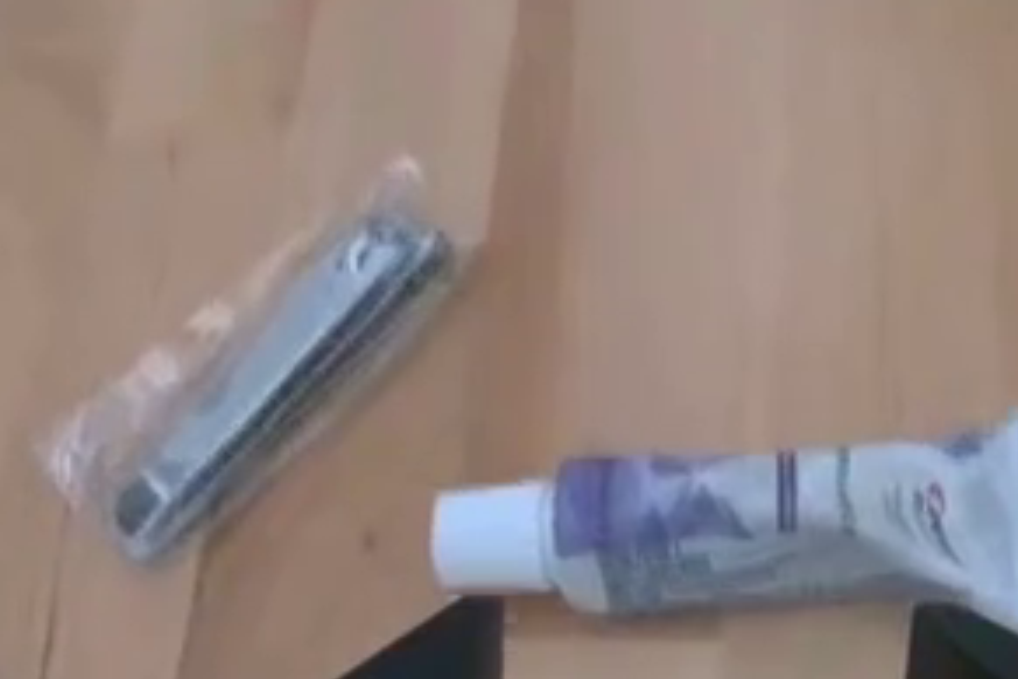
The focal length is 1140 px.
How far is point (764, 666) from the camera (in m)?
0.176
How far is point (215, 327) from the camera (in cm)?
22.0
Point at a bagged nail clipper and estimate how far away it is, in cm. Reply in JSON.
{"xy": [176, 442], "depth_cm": 20.4}
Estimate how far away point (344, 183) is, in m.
0.231
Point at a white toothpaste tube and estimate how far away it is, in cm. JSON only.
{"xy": [648, 533], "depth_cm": 16.7}
